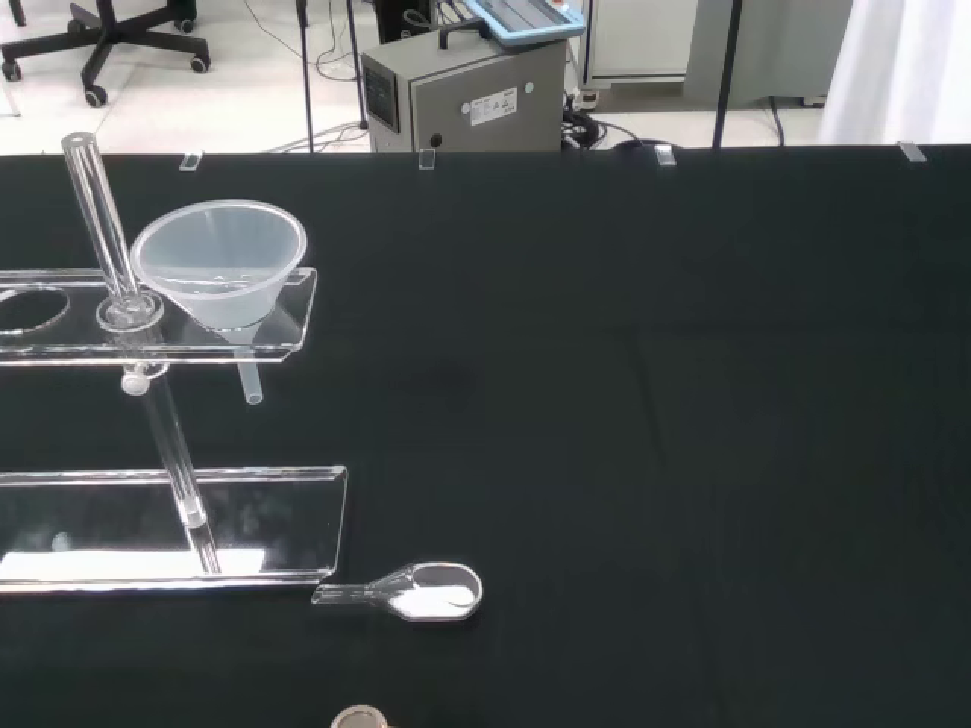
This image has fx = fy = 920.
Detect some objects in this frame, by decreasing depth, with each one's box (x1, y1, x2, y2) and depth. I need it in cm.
black office chair: [0, 0, 211, 108]; 253.9 cm
small round object: [0, 62, 23, 82]; 252.6 cm
small round object: [85, 86, 108, 108]; 242.4 cm
gray metal box: [363, 32, 566, 152]; 169.1 cm
white curtain: [819, 0, 971, 144]; 144.3 cm
clear acrylic rack: [0, 133, 349, 593]; 63.2 cm
clear glass tube: [144, 375, 220, 573]; 57.4 cm
clear plastic funnel: [130, 200, 306, 329]; 51.9 cm
small round object: [121, 370, 150, 397]; 51.6 cm
clear glass tube: [62, 132, 138, 303]; 45.4 cm

